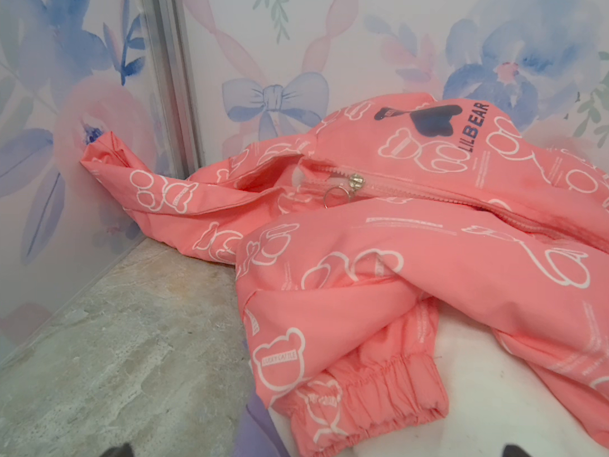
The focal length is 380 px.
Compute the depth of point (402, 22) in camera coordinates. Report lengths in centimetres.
41.6 centimetres
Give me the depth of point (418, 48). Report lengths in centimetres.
42.3 centimetres
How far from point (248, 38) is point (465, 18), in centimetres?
24.6 centimetres
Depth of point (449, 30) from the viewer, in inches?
16.1 inches
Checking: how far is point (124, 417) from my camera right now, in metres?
0.225 metres
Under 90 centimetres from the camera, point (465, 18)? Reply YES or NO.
YES
